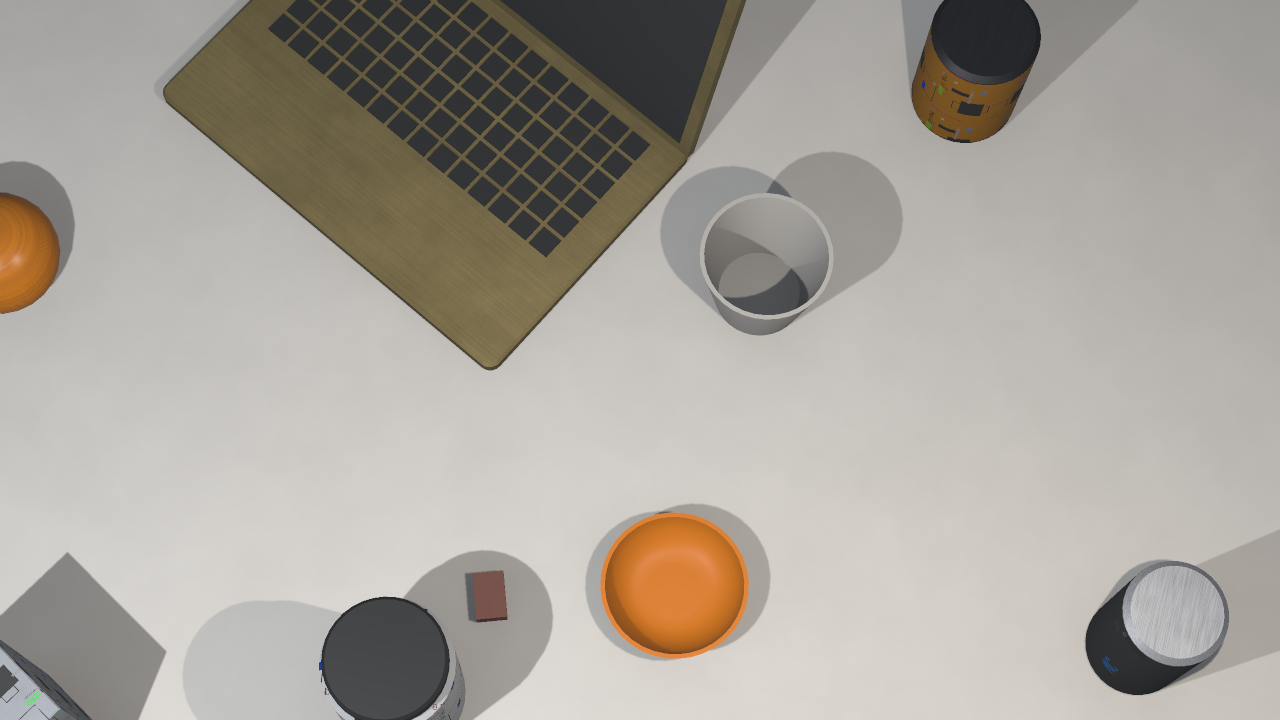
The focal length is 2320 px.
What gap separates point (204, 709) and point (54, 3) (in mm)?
525

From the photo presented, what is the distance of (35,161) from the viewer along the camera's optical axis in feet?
5.359

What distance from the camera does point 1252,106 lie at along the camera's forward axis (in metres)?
1.664

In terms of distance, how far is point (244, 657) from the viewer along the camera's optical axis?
60.38 inches

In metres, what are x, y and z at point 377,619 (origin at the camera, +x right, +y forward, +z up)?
(-0.159, 1.405, -0.157)

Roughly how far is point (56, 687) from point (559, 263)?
1.437 ft

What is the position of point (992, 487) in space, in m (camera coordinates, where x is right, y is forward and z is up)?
(0.239, 1.578, -0.087)

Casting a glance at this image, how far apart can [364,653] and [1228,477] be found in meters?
0.604

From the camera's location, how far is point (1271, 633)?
155.2 centimetres

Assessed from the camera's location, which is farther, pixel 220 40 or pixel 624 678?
pixel 220 40

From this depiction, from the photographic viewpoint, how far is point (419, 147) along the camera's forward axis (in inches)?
64.10

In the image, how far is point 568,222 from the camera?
161.4 cm

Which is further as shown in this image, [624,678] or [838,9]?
[838,9]

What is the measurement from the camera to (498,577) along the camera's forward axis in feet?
5.057

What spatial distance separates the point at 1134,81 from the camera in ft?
5.472

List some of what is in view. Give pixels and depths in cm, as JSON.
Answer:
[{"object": "cup", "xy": [765, 261], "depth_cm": 161.8}, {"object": "bowl", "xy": [674, 585], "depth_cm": 154.9}]

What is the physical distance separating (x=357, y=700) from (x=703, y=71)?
0.475 meters
